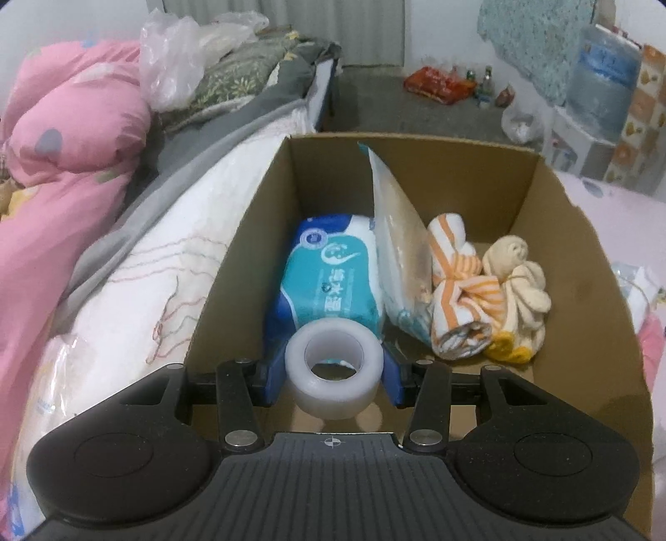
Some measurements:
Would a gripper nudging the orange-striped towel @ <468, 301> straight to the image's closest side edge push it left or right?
right
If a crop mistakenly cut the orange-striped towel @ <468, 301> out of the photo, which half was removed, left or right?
right
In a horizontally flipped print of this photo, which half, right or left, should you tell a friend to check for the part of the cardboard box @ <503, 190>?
left
